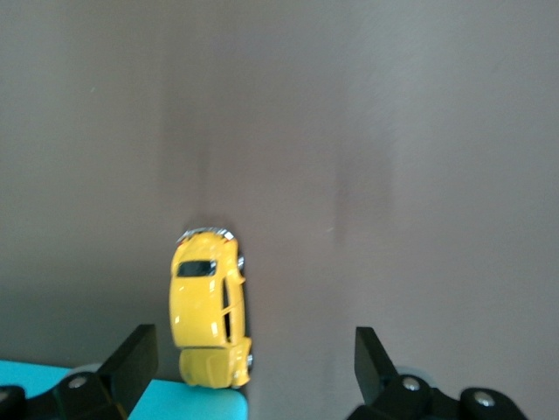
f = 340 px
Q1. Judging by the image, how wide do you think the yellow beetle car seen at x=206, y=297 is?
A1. 1.9 in.

